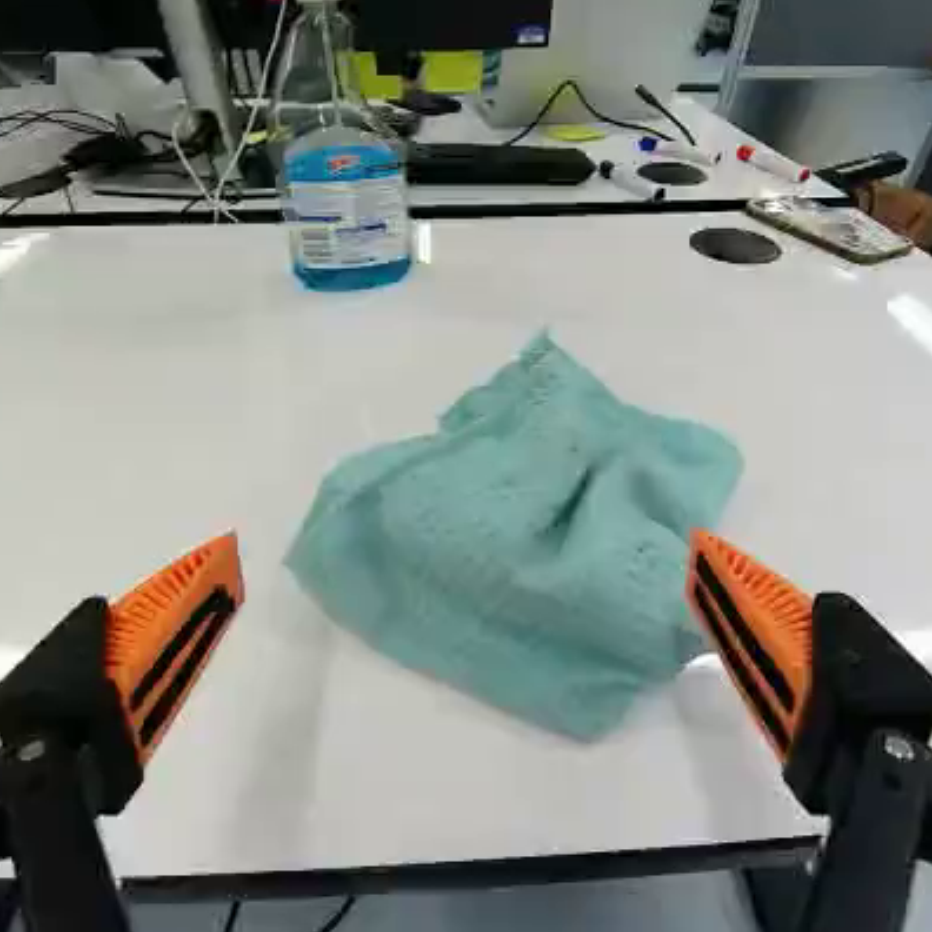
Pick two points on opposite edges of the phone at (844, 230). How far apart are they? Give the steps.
True size: about 16.0 cm
Edge pixels: (767, 197), (901, 255)
Size in pixels = sqrt((901 - 767)^2 + (255 - 197)^2) = 146 px
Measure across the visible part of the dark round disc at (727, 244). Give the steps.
True size: about 9.2 cm
Edge pixels: (690, 240), (783, 252)
Size in pixels = sqrt((783 - 690)^2 + (252 - 240)^2) = 94 px
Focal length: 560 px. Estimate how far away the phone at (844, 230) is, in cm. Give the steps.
Distance from the camera = focal length * true size / size in pixels = 560 * 16.0 / 146 = 61.4 cm
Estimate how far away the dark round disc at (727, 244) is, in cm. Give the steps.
Distance from the camera = focal length * true size / size in pixels = 560 * 9.2 / 94 = 54.8 cm
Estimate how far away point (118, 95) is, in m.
0.67
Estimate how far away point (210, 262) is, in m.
0.55
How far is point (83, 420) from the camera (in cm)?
36.6
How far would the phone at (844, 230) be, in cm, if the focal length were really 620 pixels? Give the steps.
Distance from the camera = focal length * true size / size in pixels = 620 * 16.0 / 146 = 67.9 cm
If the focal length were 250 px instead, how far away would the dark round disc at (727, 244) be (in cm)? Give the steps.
Distance from the camera = focal length * true size / size in pixels = 250 * 9.2 / 94 = 24.5 cm
